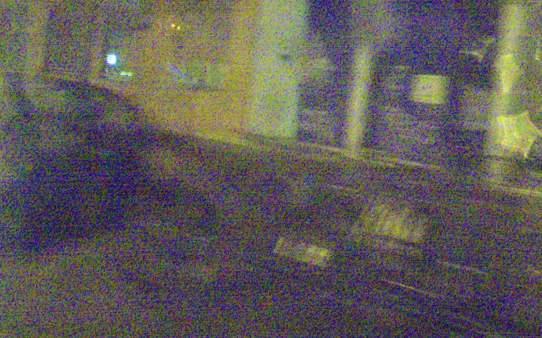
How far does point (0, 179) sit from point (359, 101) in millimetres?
9550

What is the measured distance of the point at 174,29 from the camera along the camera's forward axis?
1757cm

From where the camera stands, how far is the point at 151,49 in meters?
18.3

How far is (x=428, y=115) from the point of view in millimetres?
12349

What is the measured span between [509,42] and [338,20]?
17.1 feet

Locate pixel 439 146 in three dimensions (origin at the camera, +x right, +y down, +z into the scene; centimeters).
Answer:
(370, -46, 1216)

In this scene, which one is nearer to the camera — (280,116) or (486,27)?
(486,27)

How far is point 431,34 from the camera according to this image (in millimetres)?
12308

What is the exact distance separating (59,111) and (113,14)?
14.9m

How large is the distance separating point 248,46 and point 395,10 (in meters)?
4.27

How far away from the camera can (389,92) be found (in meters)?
13.4

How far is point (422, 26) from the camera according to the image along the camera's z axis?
1253 cm

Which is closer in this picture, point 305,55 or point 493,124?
point 493,124

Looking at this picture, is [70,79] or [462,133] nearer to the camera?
[462,133]

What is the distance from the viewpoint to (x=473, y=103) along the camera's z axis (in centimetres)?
1259

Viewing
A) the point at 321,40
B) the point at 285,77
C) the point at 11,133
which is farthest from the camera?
the point at 285,77

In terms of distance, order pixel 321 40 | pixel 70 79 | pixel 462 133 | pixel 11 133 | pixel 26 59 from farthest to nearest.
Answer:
pixel 26 59 → pixel 70 79 → pixel 321 40 → pixel 462 133 → pixel 11 133

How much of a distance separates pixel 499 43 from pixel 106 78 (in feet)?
43.0

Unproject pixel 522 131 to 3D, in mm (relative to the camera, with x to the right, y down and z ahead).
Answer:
(6613, -921, 14168)

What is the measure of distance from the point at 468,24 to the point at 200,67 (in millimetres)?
9707

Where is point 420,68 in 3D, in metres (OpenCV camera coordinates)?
(3.40, -2.20, 12.56)

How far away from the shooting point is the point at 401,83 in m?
13.0

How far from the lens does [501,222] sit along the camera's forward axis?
155 inches
